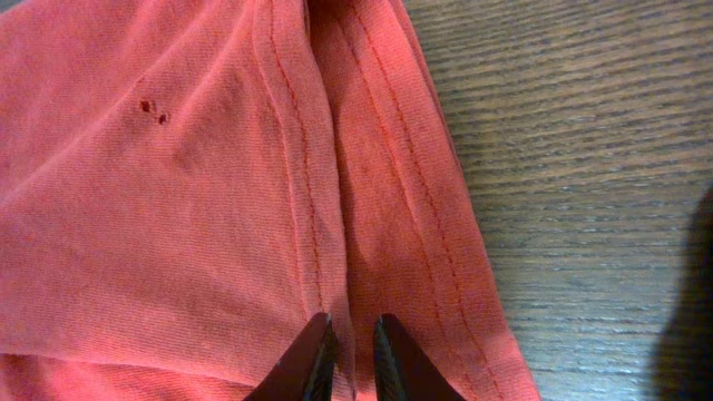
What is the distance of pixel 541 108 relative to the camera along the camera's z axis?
0.089 m

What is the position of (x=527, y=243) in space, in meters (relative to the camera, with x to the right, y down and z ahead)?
(0.044, 0.011, 0.090)

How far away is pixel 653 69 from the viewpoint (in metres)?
0.083

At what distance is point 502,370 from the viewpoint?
89mm

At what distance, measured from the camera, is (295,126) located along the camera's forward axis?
0.323ft

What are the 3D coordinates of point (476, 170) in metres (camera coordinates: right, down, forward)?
(0.032, -0.007, 0.093)

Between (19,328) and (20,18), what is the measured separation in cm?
11.4

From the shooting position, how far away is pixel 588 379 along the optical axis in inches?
3.44

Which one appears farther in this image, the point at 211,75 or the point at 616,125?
the point at 211,75

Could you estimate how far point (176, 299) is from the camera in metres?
0.113

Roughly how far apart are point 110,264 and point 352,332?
87mm

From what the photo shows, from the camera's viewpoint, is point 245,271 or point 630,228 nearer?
point 630,228

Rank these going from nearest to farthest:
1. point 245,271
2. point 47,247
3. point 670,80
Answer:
point 670,80 → point 245,271 → point 47,247

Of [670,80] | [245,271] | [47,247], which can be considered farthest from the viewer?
[47,247]

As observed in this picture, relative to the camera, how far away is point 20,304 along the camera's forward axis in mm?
131

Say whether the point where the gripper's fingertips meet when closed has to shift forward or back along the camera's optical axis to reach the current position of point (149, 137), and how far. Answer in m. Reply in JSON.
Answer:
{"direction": "forward", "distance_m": 0.020}

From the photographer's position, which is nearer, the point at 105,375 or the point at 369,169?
the point at 369,169

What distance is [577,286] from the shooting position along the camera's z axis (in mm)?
88

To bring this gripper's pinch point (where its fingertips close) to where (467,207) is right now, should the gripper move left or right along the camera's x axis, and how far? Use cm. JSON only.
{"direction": "right", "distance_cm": 2.9}

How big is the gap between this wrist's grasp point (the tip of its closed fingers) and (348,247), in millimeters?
22

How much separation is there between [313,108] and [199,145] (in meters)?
0.039

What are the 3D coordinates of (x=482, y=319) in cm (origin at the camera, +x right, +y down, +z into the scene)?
(3.2, 3.0, 8.9)

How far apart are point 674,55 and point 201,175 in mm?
126

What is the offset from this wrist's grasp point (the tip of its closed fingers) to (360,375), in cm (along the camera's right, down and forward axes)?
(0.2, 1.3, 0.3)

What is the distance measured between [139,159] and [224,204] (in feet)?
0.112

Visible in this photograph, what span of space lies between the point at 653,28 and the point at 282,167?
0.096m

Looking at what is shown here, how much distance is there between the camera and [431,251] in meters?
0.092
